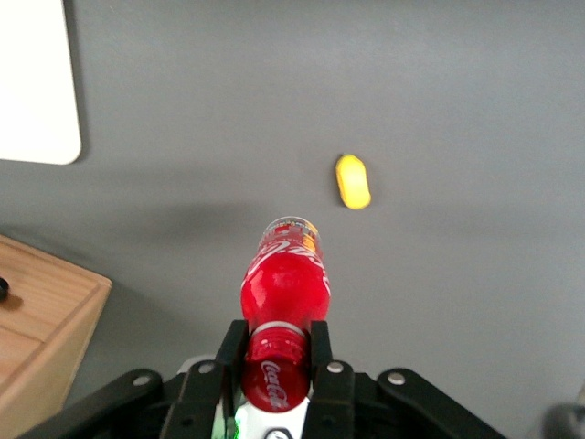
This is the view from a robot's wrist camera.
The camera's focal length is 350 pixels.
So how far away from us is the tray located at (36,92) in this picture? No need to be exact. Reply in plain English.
Maybe 49 cm.
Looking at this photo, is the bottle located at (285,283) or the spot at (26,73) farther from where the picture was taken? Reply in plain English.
The farther one is the spot at (26,73).
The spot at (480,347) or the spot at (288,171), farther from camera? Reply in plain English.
Probably the spot at (480,347).
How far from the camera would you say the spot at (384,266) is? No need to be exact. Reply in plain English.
Approximately 64 cm.
